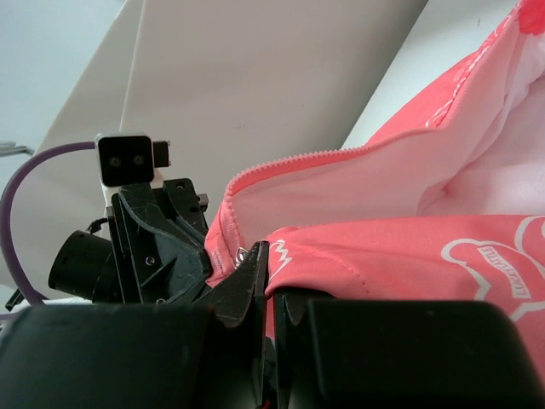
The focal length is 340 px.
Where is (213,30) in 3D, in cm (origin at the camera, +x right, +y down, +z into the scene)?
(-10.9, -33.6, 64.8)

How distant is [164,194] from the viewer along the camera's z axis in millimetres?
250

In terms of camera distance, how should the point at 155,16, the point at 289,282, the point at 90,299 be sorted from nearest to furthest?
the point at 289,282
the point at 90,299
the point at 155,16

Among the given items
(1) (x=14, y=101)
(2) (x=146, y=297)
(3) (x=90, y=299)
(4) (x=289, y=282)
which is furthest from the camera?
(1) (x=14, y=101)

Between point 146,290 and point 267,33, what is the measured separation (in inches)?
24.76

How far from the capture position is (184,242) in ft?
0.622

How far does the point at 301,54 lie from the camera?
2.349 ft

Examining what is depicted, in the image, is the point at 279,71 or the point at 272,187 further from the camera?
the point at 279,71

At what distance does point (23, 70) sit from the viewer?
1595 mm

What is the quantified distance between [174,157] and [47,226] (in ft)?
1.061

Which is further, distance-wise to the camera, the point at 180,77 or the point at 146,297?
the point at 180,77

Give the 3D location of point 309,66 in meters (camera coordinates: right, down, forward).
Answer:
(0.087, -0.298, 0.728)

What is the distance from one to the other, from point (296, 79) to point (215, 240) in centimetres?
63.2

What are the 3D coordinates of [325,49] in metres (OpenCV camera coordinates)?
(0.123, -0.334, 0.729)

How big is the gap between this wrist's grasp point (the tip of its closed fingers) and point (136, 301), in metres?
0.124

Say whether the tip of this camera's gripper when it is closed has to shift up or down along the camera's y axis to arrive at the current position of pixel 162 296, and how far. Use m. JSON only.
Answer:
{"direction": "down", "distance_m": 0.039}

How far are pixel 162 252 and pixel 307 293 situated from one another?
15.0 centimetres

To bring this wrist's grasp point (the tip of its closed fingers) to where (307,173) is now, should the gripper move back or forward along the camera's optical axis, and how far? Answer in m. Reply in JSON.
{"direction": "forward", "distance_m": 0.048}

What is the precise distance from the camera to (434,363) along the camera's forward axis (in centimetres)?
3.0

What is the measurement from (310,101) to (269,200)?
61.5 centimetres

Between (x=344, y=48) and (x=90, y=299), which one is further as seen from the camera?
(x=344, y=48)

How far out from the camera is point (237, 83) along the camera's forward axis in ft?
2.259

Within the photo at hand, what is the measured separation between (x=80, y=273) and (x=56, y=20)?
1753 millimetres

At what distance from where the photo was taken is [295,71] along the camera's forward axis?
2.367 feet

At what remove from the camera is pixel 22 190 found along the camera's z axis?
2.314ft

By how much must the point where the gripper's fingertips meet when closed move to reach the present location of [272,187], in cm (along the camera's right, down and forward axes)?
(0.2, -2.9, 3.6)

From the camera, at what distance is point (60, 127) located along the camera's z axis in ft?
2.270
